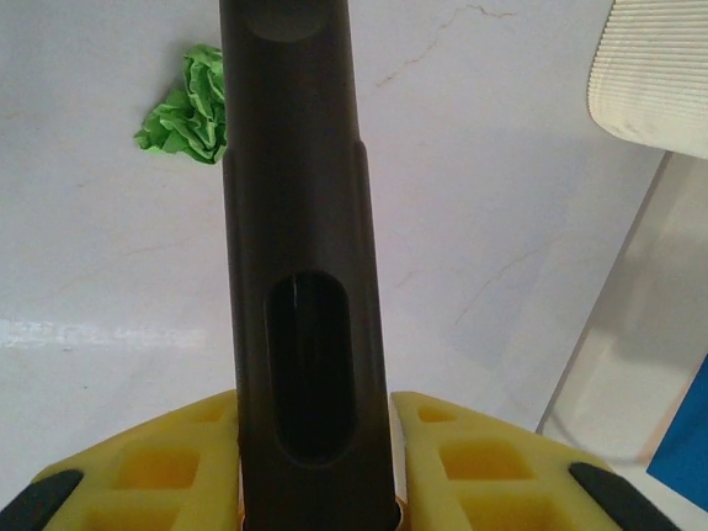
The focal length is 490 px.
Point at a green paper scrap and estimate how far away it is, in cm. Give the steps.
Location: (189, 123)
Opposite edges: (178, 151), (200, 45)
Size in pixels = √((200 − 178)² + (151 − 45)²) = 108 px
True size ≈ 5.2 cm
Depth = focal length × true size / size in pixels = 490 × 5.2 / 108 = 23.6 cm
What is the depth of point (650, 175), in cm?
63.1
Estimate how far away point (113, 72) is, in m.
0.227
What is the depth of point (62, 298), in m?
0.249
